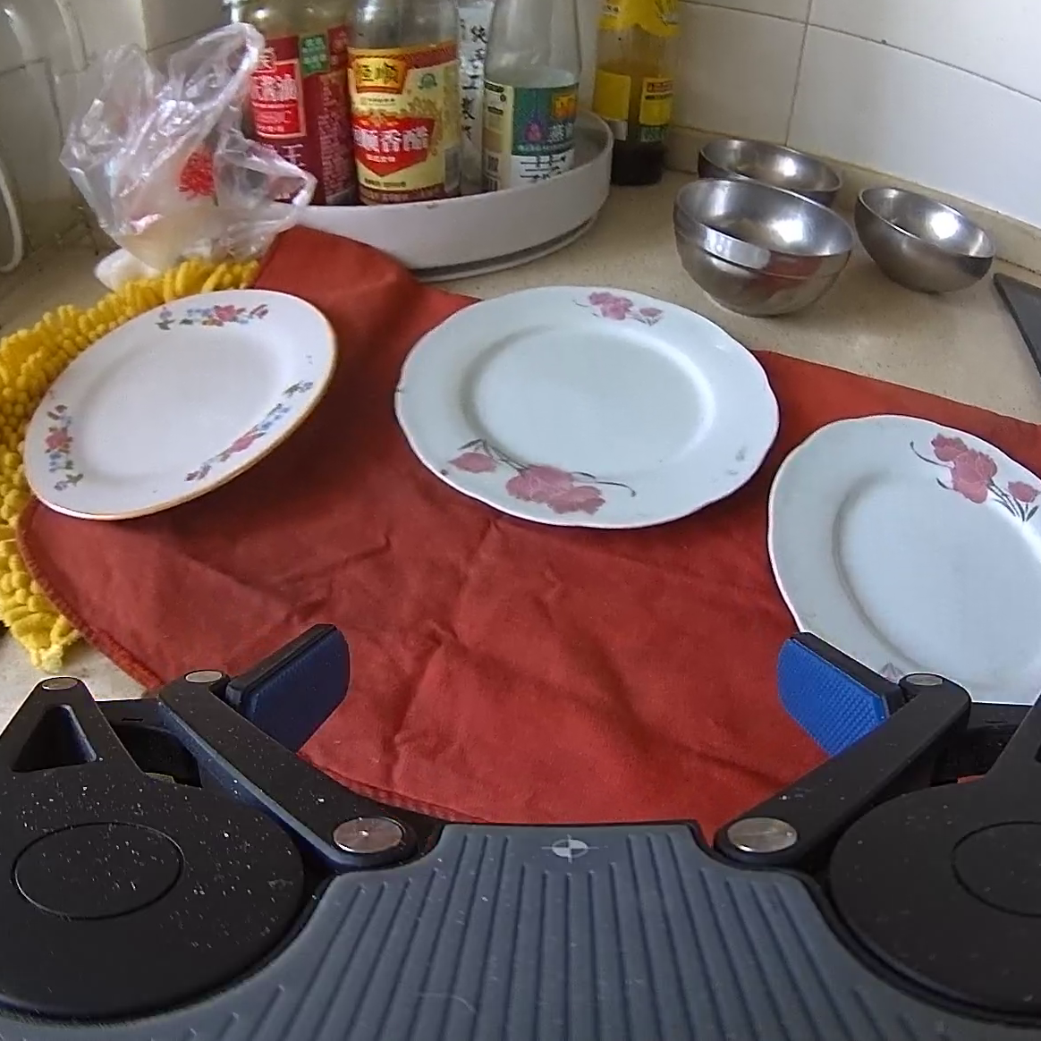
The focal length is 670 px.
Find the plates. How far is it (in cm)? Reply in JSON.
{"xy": [587, 407], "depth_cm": 31.4}
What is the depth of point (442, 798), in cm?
18.9
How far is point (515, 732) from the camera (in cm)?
20.5
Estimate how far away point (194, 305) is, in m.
0.339
